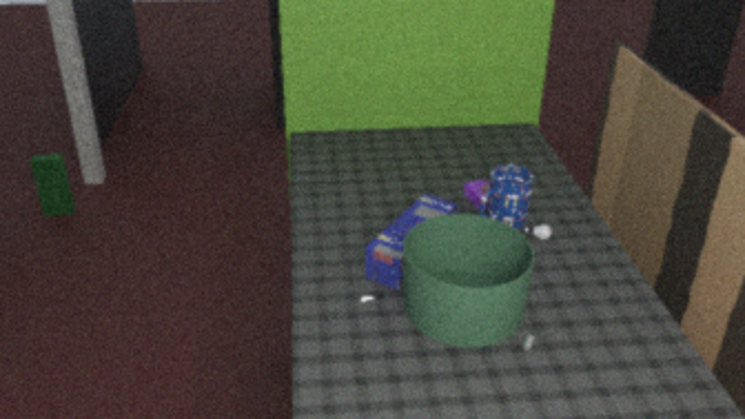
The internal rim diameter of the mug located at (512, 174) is 7 centimetres.
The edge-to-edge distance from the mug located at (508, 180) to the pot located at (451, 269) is 12 centimetres.
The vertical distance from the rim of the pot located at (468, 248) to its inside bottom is 11 centimetres.
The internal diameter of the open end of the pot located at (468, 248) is 20 centimetres.
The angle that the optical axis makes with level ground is 32°.
